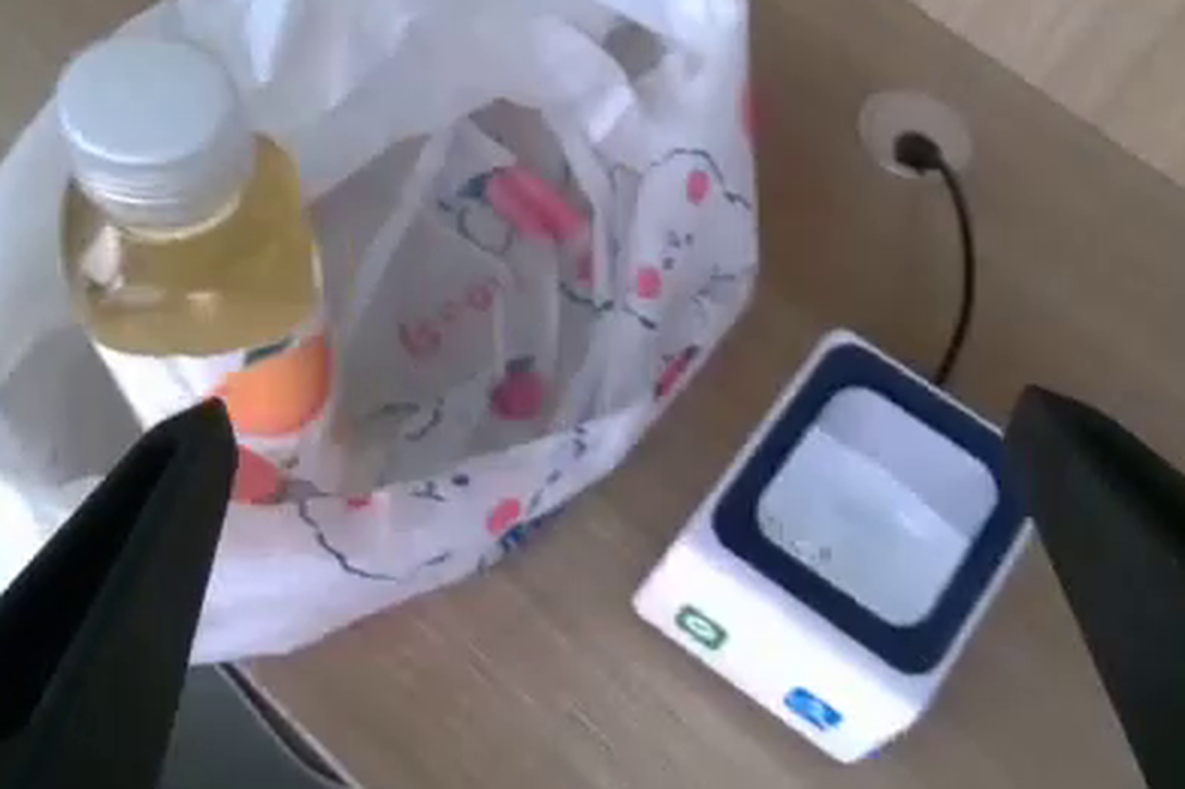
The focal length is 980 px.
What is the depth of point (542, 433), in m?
0.381
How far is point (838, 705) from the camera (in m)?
0.317
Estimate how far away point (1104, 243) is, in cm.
47.5
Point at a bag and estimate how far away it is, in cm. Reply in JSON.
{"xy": [491, 83], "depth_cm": 42.1}
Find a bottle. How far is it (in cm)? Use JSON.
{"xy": [188, 225], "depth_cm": 22.0}
